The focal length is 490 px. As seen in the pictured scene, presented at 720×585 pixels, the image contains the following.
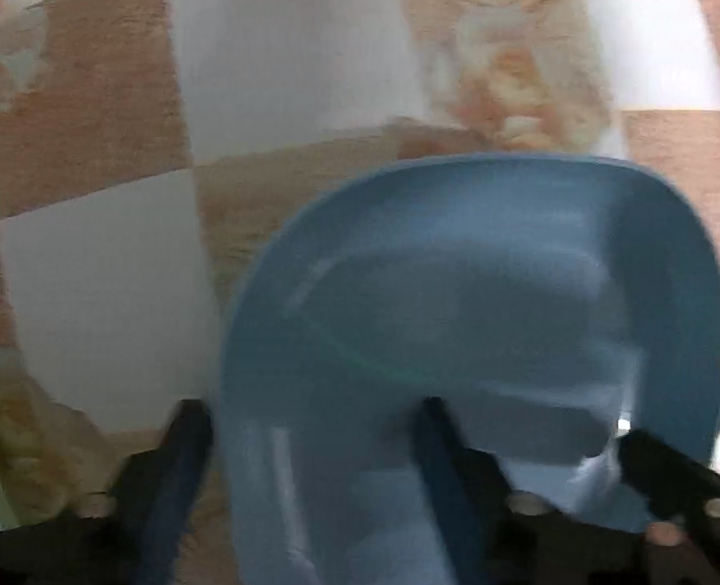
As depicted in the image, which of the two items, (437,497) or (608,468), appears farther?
(608,468)

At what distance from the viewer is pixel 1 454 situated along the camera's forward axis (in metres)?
0.103

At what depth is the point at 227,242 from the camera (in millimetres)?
103

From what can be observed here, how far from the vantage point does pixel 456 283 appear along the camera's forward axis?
0.113 m

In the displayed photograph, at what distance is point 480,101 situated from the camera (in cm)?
10.7

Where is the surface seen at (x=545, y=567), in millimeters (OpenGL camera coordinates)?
(30, -43, -65)

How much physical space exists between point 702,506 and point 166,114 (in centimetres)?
14.9

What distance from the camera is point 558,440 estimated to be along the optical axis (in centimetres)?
12.1

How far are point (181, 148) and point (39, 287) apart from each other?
0.158ft

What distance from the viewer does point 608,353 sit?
12.0cm

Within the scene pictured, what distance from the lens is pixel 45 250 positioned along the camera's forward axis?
0.319ft

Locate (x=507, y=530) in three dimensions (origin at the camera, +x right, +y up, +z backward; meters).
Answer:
(0.026, -0.041, -0.075)

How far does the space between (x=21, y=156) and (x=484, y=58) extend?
4.55 inches

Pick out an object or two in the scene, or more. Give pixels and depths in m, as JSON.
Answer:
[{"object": "blue bowl", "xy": [480, 288], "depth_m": 0.113}]

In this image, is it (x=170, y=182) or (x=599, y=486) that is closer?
(x=170, y=182)

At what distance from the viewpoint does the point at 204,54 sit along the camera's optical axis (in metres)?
0.097

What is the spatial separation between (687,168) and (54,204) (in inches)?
6.82
